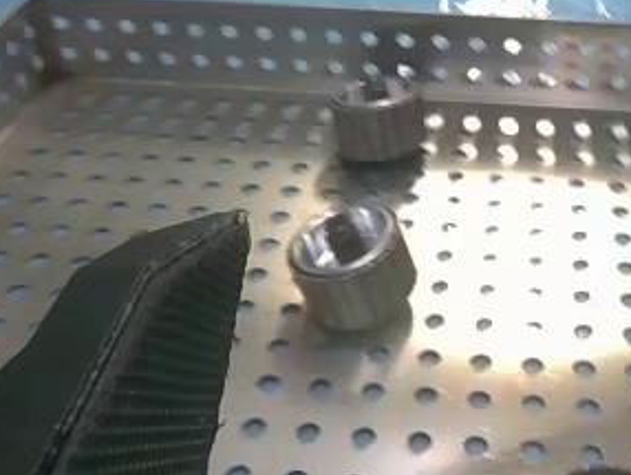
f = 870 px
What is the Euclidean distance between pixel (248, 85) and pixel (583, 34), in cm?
15
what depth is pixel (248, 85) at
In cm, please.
38
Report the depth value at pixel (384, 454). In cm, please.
23
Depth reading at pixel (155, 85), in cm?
39
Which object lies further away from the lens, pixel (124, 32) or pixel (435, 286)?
pixel (124, 32)
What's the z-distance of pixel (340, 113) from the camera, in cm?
33
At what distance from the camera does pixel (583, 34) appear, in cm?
34
